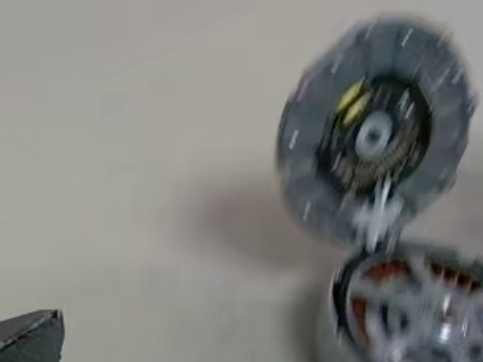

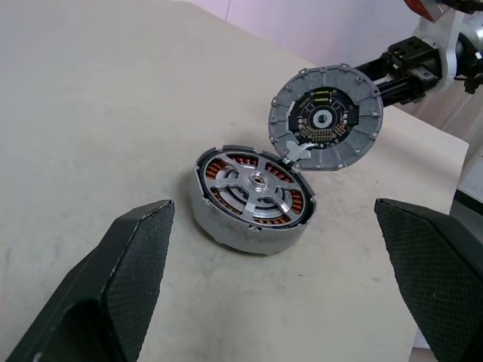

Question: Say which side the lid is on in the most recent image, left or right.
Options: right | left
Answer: right

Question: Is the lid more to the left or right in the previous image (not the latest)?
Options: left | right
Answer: right

